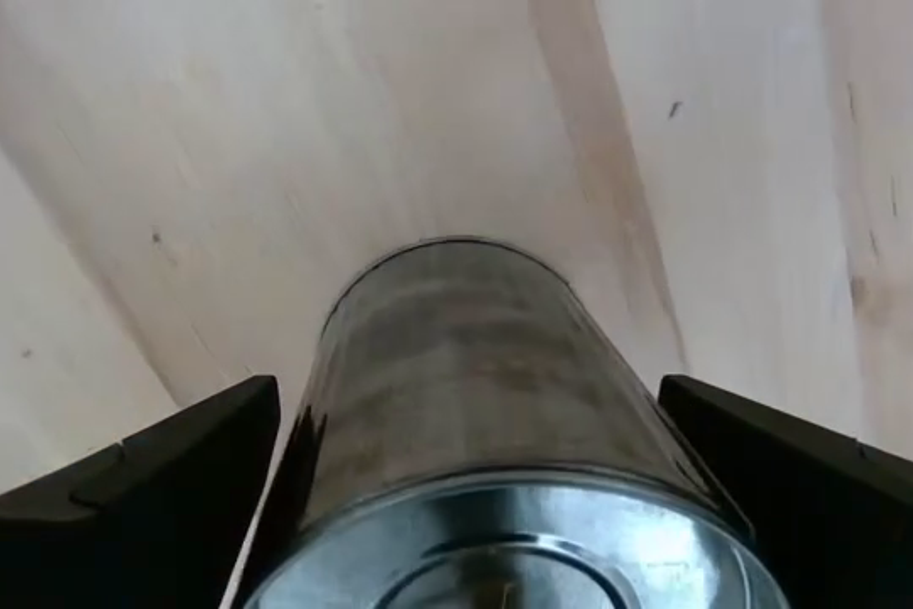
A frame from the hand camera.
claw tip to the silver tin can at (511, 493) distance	4 cm.
